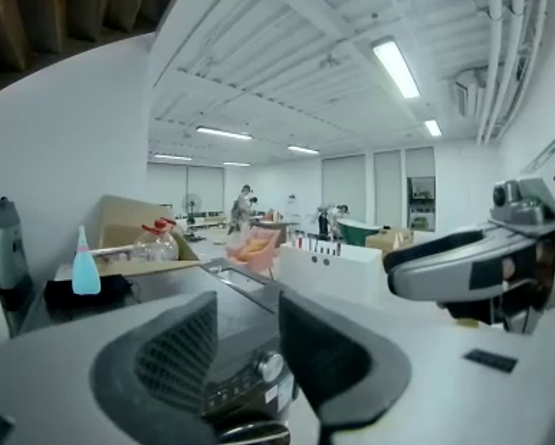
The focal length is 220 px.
Operator: Say the depth of the spot at pixel column 393, row 177.
A) 2.7 meters
B) 0.7 meters
C) 1.4 meters
D) 5.4 meters
Robot: D
Operator: Estimate how far from the lens the dial near column 269, row 366 is.
A) 0.4 meters
B) 1.4 meters
C) 0.8 meters
Robot: A
Operator: For the spot at pixel column 361, row 190 and the spot at pixel column 181, row 118, which is farther from the camera?
A) the spot at pixel column 361, row 190
B) the spot at pixel column 181, row 118
Robot: A
Operator: Check whether the distance from the camera to the spot at pixel column 79, row 241 exceeds 0.2 meters.
A) Yes
B) No
Robot: A
